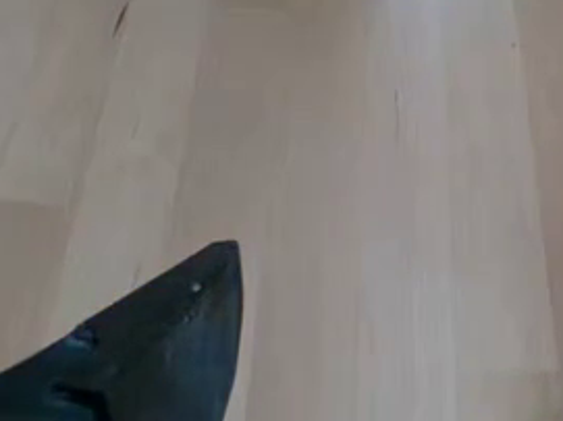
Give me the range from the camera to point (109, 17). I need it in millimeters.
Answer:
approximately 406 mm
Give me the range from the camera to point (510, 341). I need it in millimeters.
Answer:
approximately 306 mm
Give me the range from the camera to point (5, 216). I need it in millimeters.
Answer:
approximately 349 mm
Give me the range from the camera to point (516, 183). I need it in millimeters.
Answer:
approximately 342 mm
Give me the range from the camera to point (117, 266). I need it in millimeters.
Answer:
approximately 334 mm
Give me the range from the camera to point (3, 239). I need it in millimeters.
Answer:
approximately 344 mm
